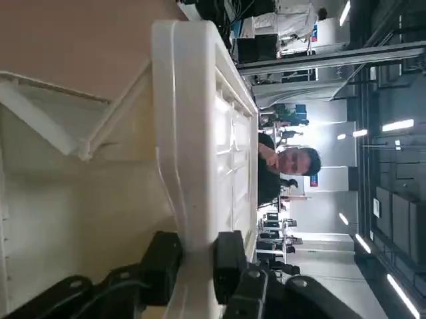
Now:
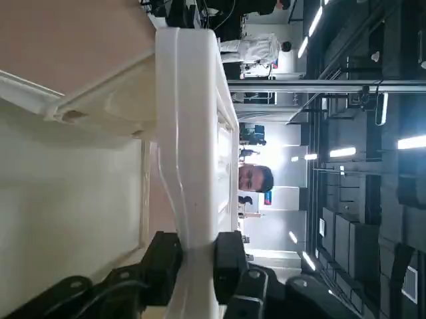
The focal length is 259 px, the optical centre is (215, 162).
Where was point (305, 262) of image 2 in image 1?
[358, 245]
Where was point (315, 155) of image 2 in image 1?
[364, 131]
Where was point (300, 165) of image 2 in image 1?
[348, 142]
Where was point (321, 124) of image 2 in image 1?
[370, 97]
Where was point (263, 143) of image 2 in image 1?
[306, 122]
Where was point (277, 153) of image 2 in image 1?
[321, 132]
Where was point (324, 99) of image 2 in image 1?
[373, 68]
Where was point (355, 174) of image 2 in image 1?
[413, 148]
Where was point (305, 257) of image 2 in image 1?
[358, 239]
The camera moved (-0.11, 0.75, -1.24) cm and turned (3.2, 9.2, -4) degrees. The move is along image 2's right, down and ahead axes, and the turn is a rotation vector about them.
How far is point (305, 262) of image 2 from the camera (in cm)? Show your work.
In image 1: (358, 245)
Lens distortion: small
Without the rotation = (358, 245) rotated by (-3.2, -9.2, 4) degrees = (304, 263)
Parallax in x = 304 - 305 = -1 px, too small to triangulate
Depth ≈ 644.8 cm
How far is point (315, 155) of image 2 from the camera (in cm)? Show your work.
In image 1: (364, 131)
Lens distortion: small
Without the rotation = (364, 131) rotated by (-3.2, -9.2, 4) degrees = (314, 156)
Parallax in x = 314 - 315 = -1 px, too small to triangulate
Depth ≈ 646.5 cm
